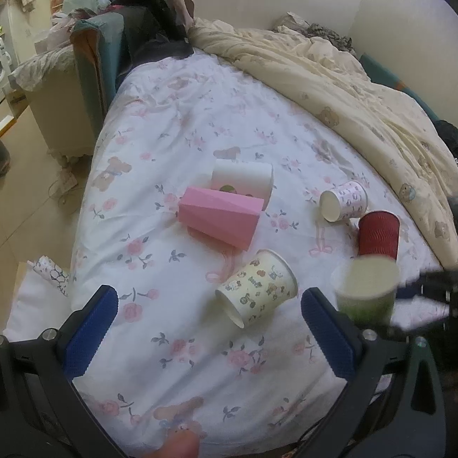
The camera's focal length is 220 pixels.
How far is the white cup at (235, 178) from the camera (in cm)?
29.1
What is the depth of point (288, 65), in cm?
50.2
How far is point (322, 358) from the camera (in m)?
0.216
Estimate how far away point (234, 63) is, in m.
0.605
